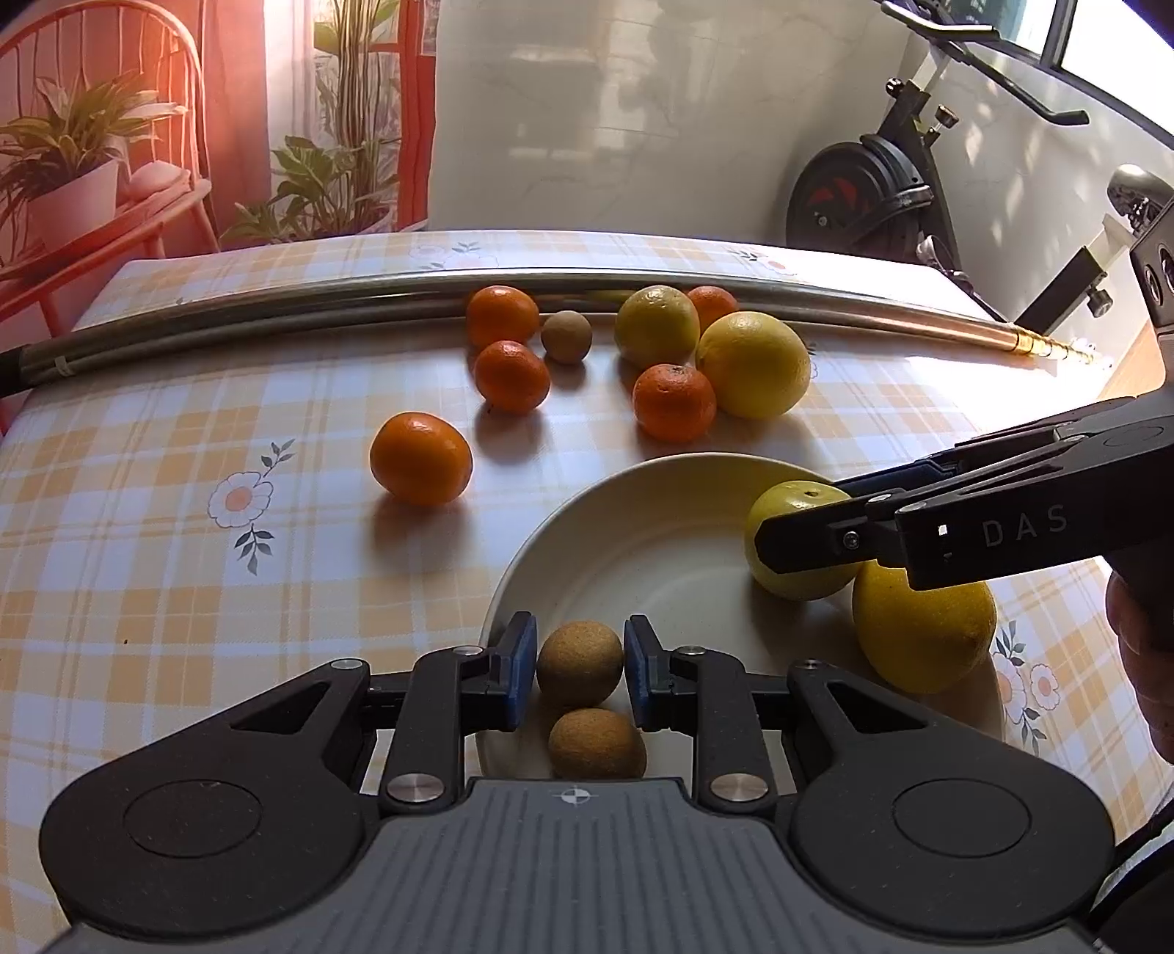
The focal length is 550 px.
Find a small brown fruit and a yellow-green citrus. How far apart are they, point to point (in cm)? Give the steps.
Small brown fruit: pixel (567, 337), depth: about 27.5 cm
Yellow-green citrus: pixel (655, 326), depth: about 26.9 cm
Gap in the image plane: about 4.5 cm
Depth gap = 27.5 - 26.9 = 0.6 cm
Straight-line distance = sqrt(gap in the image plane^2 + depth gap^2) = sqrt(4.5^2 + 0.6^2) = 4.5 cm
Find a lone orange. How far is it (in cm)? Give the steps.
Pixel: (420, 456)
Edges: (374, 437), (467, 484)
Size in the image = sqrt((467 - 374)^2 + (484 - 437)^2) = 104 px
Real size: about 3.9 cm
Distance = focal length * real size / size in the image = 550 * 3.9 / 104 = 20.6 cm
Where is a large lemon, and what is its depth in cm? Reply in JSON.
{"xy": [753, 365], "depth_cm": 24.7}
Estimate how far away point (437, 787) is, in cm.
6.1
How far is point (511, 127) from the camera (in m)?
1.087
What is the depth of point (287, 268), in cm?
33.3
